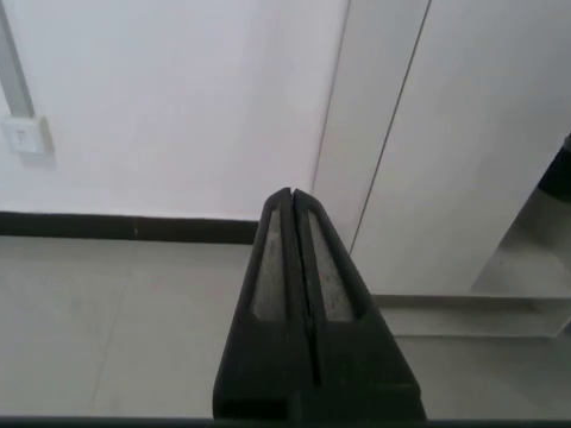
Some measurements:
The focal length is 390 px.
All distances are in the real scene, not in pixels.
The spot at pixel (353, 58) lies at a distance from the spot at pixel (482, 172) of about 24 cm.
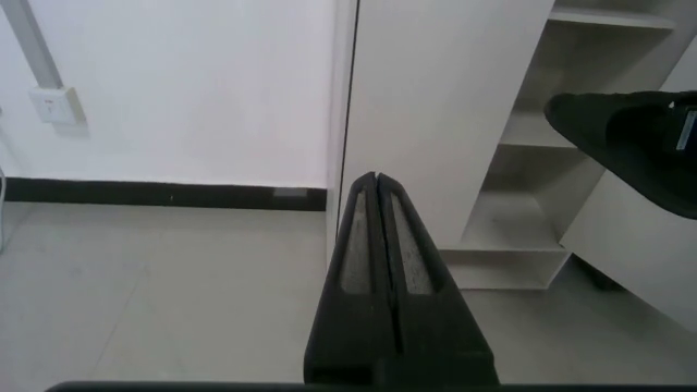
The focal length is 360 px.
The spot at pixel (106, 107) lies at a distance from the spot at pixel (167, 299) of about 40 cm.
